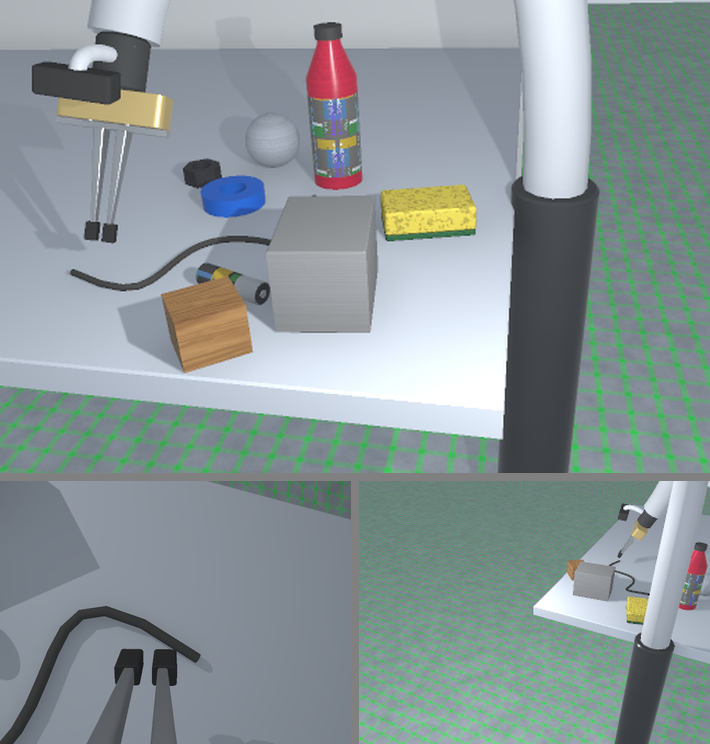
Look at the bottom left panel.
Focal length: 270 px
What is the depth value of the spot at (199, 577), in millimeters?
From the lens, the spot at (199, 577) is about 183 millimeters away.
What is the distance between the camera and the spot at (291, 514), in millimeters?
The distance between the lens and the spot at (291, 514) is 204 millimeters.
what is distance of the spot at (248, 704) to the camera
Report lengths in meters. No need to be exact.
The distance from the camera to the spot at (248, 704) is 0.18 meters.
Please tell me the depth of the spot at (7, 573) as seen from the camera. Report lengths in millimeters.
The range from the camera to the spot at (7, 573) is 160 millimeters.
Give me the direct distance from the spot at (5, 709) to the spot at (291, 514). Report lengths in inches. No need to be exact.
The segment joining the spot at (5, 709) and the spot at (291, 514) has a length of 9 inches.
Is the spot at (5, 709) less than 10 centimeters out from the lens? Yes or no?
no
